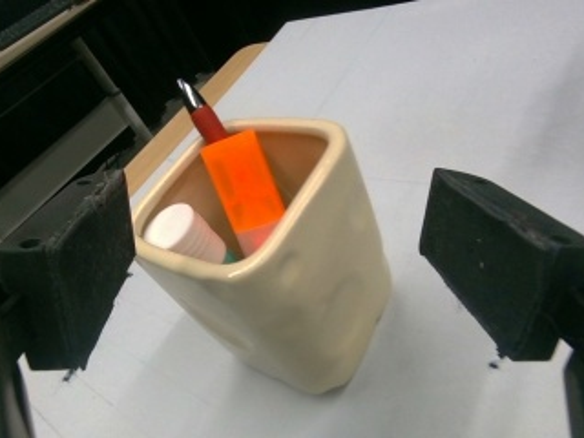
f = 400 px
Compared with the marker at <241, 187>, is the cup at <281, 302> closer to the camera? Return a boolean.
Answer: true
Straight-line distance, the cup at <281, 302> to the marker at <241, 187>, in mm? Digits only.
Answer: 55
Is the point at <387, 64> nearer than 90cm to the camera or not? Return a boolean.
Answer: true
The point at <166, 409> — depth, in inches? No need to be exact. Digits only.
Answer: 9
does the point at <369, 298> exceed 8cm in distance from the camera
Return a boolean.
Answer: true
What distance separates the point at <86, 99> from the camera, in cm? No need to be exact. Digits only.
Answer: 159
